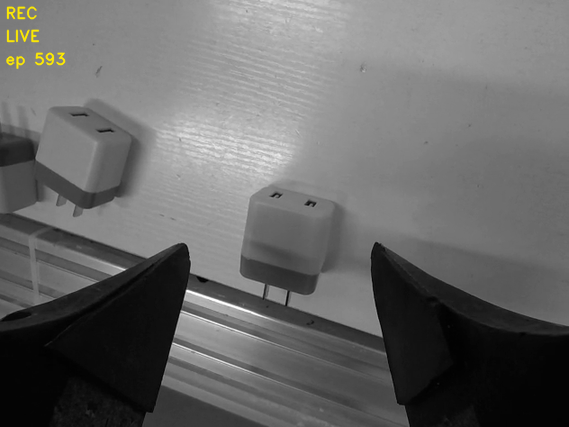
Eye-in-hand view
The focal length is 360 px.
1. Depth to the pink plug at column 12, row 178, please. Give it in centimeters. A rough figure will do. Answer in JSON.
{"result_cm": 22}
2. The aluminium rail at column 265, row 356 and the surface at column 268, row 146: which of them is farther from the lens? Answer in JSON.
{"result": "aluminium rail at column 265, row 356"}
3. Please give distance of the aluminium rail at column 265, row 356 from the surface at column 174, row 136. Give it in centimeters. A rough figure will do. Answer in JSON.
{"result_cm": 15}
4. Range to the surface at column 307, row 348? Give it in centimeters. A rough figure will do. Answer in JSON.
{"result_cm": 22}
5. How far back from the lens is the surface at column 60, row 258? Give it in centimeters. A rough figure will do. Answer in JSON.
{"result_cm": 25}
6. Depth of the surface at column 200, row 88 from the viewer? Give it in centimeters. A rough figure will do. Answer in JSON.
{"result_cm": 18}
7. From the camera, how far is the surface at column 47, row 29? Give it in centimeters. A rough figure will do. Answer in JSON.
{"result_cm": 20}
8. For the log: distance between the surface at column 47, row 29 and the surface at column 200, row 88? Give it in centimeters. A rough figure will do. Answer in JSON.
{"result_cm": 10}
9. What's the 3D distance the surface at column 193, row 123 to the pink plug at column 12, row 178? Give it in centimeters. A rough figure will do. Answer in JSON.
{"result_cm": 12}
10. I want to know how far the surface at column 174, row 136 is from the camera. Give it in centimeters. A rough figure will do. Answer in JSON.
{"result_cm": 20}
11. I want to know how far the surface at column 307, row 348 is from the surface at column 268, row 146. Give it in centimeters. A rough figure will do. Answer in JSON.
{"result_cm": 12}
